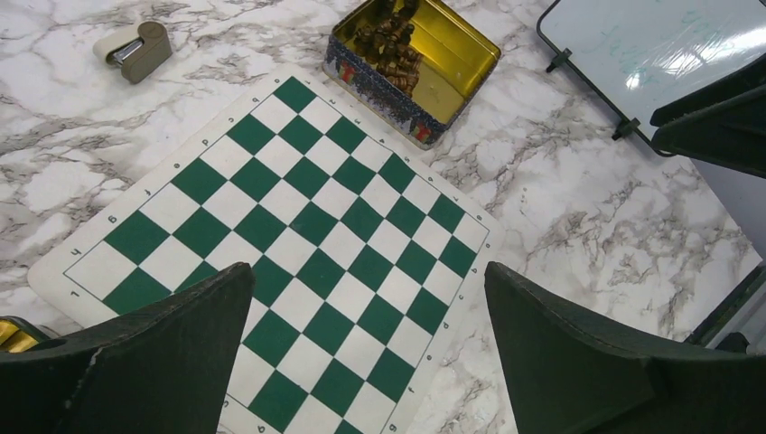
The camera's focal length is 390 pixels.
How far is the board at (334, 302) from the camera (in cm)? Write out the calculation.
Actual size ~ 33.1 cm
Endpoints: (155, 170), (432, 375)
Size in the image = sqrt((432 - 155)**2 + (375 - 170)**2) = 345 px
Depth = focal length * actual size / size in the image = 390 * 33.1 / 345 = 37.4 cm
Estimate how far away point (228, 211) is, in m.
0.37
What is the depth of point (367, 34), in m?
0.50
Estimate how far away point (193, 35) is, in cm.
43.2
